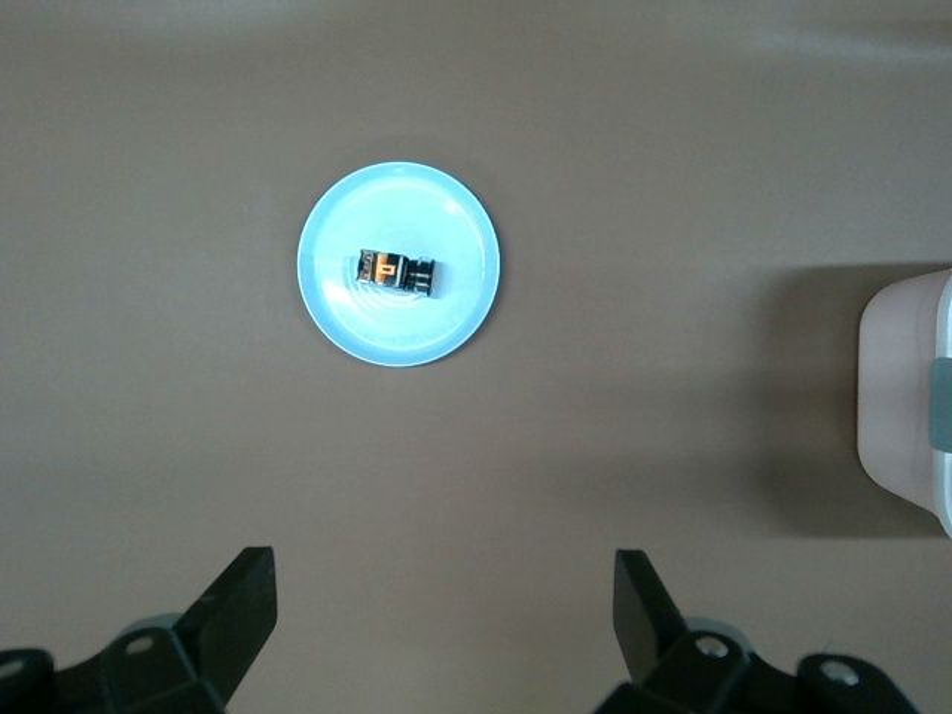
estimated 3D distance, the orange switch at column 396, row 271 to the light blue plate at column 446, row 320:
7 centimetres
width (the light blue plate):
19 centimetres
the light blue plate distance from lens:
54 centimetres
